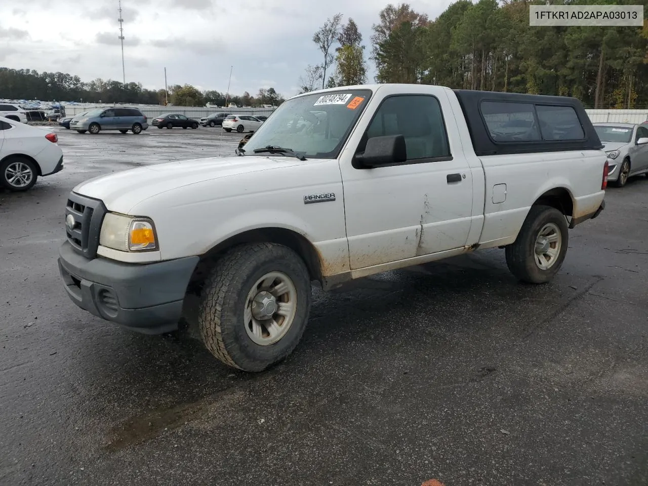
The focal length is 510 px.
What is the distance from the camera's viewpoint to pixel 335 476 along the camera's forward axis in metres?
2.45

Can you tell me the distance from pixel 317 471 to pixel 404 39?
7134cm

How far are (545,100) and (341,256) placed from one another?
312 cm

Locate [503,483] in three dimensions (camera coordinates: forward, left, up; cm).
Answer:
(240, -85, -114)

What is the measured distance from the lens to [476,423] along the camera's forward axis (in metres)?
2.88

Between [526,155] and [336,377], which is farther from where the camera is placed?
[526,155]

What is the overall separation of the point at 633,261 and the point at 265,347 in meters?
5.19

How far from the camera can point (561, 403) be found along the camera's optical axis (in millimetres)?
3102

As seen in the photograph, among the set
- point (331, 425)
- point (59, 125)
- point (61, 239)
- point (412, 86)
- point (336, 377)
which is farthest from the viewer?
point (59, 125)

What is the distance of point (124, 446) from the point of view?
265 cm

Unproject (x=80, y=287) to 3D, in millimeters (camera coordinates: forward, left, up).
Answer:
(3180, 1519, -280)

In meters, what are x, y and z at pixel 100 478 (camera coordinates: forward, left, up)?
(2.41, 1.06, -1.11)

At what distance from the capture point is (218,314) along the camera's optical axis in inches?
124

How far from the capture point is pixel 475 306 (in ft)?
15.5

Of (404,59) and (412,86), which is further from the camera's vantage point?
(404,59)

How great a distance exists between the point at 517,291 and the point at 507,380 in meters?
1.98

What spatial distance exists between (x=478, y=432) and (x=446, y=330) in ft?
4.64

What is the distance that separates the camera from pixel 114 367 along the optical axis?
11.4ft

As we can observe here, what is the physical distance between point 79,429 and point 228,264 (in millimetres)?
1230

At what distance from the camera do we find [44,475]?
2426mm

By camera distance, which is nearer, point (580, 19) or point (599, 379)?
point (599, 379)

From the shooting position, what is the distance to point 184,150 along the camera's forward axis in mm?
20734

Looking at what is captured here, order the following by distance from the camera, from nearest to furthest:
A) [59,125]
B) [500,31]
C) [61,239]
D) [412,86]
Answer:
1. [412,86]
2. [61,239]
3. [59,125]
4. [500,31]
